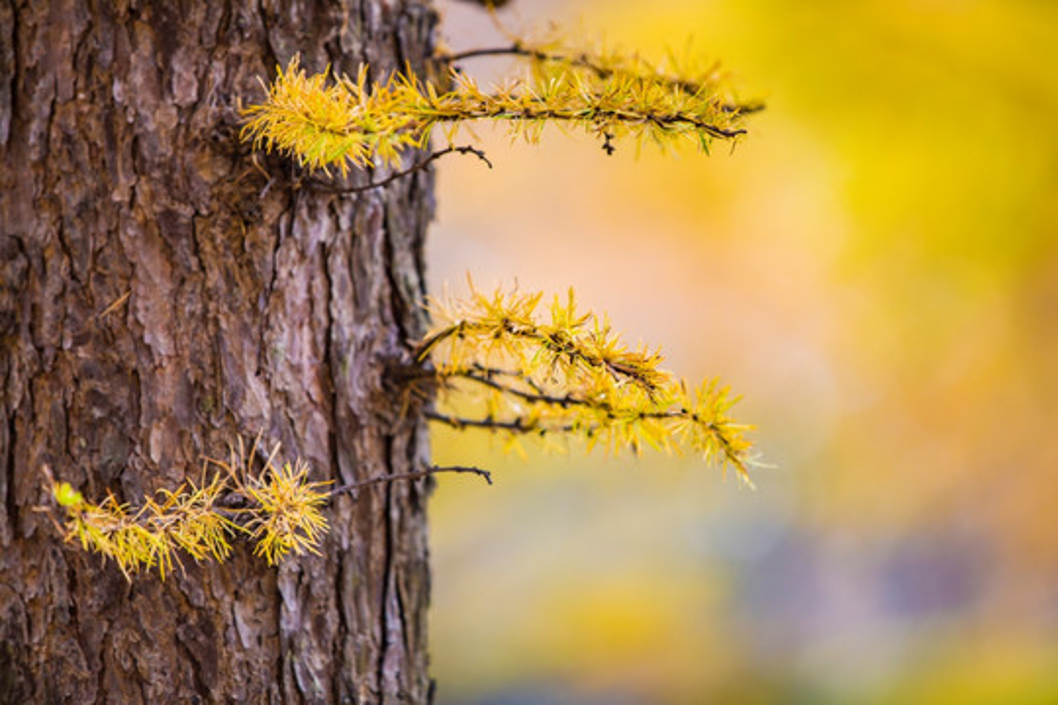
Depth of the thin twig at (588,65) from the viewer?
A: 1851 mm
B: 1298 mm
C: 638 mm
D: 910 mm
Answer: D
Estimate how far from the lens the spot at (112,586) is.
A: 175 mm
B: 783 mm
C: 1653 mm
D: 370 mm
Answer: B
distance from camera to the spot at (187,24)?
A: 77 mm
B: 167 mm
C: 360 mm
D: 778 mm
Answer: D
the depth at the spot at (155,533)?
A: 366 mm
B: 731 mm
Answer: B
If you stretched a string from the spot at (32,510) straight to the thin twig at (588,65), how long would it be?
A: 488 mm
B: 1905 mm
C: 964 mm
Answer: A
